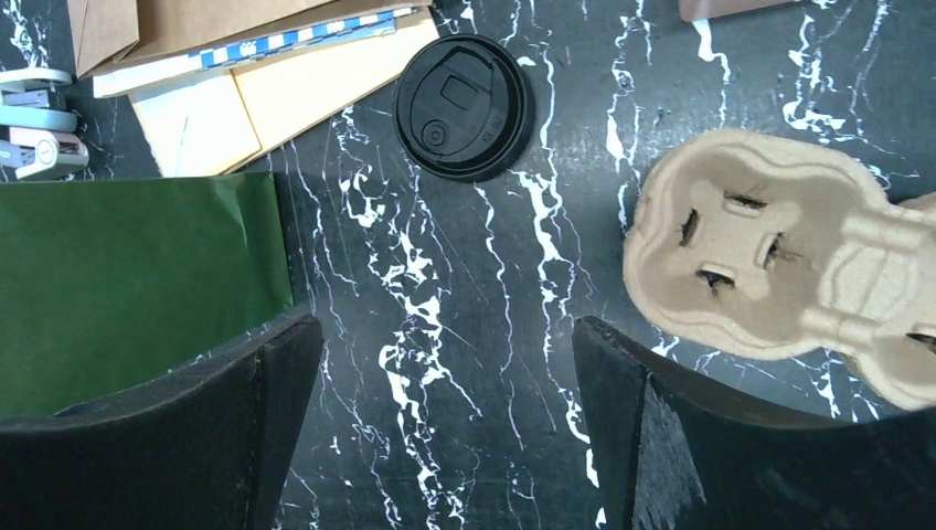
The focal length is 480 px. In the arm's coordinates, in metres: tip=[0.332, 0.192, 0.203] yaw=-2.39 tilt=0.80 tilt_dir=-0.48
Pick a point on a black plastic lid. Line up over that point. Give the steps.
Black plastic lid: at (466, 107)
Spot straight below the gripper: (544, 262)
Gap right in the image: about -0.042 m
Gap up in the image: about 0.098 m
Image right, in the arm's axes = (cos(yaw), sin(yaw)) = (cos(-2.39), sin(-2.39)) = (-0.731, -0.683)
Image up, in the arm's axes = (-sin(yaw), cos(yaw)) = (0.683, -0.731)
Move = gap right * image right + gap up * image up = -0.042 * (-0.731, -0.683) + 0.098 * (0.683, -0.731) = (0.098, -0.043) m
Target = tip + move = (0.332, 0.192) + (0.098, -0.043) = (0.430, 0.149) m
Distance to move = sqrt(0.098^2 + (-0.043)^2) = 0.107 m
Lined up already (within 0.02 m)? 0.107 >= 0.02, so no
